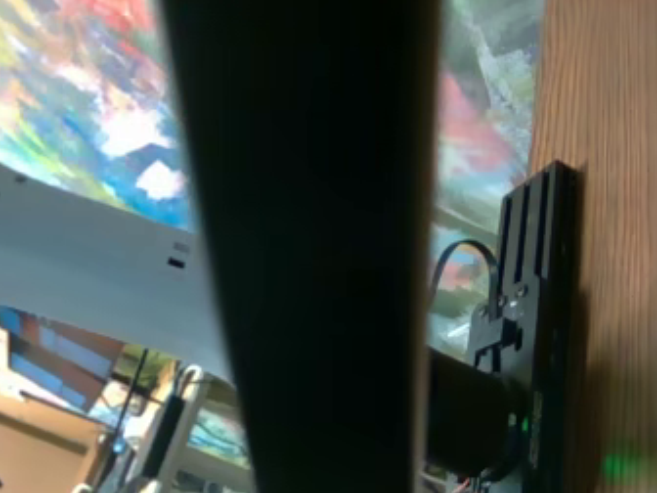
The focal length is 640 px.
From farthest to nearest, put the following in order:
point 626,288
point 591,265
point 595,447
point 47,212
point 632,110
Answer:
1. point 632,110
2. point 591,265
3. point 626,288
4. point 595,447
5. point 47,212

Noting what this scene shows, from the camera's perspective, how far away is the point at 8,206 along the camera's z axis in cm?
28.3

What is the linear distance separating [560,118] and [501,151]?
0.454 meters

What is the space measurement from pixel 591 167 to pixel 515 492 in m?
0.237

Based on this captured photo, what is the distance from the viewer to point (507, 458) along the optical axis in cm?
34.3

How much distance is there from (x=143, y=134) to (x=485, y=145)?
0.600m

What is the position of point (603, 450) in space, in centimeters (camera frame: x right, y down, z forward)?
(14.2, 10.6, 32.8)

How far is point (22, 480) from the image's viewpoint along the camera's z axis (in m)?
3.447

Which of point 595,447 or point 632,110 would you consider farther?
point 632,110

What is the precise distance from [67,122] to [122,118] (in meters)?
0.131

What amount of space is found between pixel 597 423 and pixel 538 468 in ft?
0.132

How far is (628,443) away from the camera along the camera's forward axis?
31.6 centimetres

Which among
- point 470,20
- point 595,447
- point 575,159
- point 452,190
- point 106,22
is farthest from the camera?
point 452,190

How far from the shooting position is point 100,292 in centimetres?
28.6

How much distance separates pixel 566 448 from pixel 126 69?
0.910 metres

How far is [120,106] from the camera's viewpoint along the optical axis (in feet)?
3.616

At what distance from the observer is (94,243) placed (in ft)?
0.950

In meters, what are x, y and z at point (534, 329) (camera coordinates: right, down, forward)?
(0.122, 0.049, 0.377)

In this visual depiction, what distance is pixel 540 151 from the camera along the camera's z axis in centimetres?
52.6

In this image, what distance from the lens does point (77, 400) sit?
2.257m

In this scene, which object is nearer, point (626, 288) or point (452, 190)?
point (626, 288)

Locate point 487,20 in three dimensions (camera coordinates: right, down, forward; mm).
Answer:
(196, -279, 800)

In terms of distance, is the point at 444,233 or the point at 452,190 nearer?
the point at 452,190
